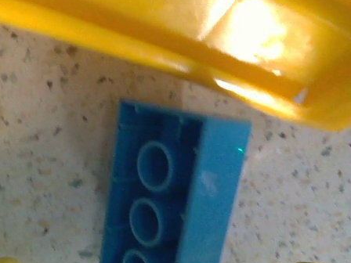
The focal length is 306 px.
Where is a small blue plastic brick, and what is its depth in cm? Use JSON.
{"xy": [166, 229], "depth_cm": 7.9}
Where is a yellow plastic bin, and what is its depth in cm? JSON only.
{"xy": [135, 33], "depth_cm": 5.7}
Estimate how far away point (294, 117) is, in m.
0.07
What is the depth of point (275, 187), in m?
0.12
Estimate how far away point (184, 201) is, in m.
0.08
